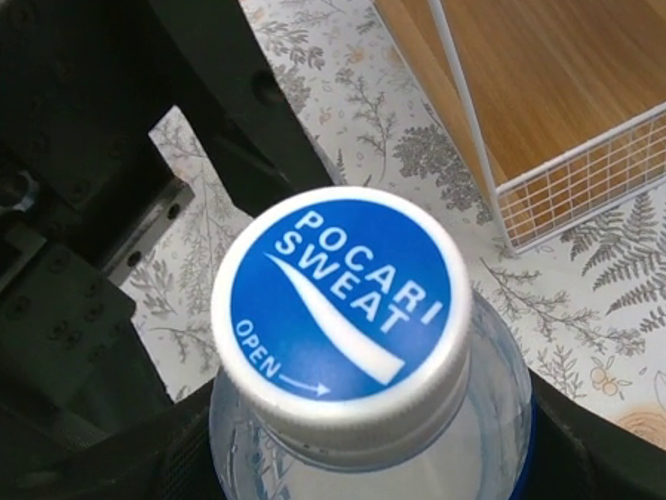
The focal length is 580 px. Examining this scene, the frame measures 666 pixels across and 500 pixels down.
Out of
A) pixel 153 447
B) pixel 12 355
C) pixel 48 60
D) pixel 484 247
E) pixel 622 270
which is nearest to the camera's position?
pixel 153 447

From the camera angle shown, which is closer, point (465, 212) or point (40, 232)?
point (40, 232)

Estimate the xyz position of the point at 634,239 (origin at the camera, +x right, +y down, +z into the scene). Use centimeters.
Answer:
(19.4, -0.7, 36.0)

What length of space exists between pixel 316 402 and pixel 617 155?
0.38 meters

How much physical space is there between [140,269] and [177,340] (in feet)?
0.29

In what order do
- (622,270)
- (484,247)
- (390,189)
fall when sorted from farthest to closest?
(390,189) → (484,247) → (622,270)

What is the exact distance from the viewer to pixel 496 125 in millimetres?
426

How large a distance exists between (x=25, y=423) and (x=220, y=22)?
99 millimetres

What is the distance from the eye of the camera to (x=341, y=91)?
20.67 inches

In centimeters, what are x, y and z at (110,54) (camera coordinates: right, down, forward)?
(-5.0, -4.4, 14.0)

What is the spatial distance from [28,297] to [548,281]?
1.017 feet

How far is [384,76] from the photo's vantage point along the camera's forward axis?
0.51 m

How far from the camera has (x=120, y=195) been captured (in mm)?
185

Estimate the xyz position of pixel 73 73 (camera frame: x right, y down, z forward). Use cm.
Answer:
(-5.6, -3.8, 13.5)

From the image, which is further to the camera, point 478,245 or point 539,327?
point 478,245

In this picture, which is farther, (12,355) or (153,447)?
(12,355)

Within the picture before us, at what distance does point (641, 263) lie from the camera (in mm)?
352

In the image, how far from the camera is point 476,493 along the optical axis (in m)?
0.08

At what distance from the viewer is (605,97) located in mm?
399

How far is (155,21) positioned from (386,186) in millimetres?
341

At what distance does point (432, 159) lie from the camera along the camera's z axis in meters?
0.45

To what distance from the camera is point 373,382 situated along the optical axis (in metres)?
0.06
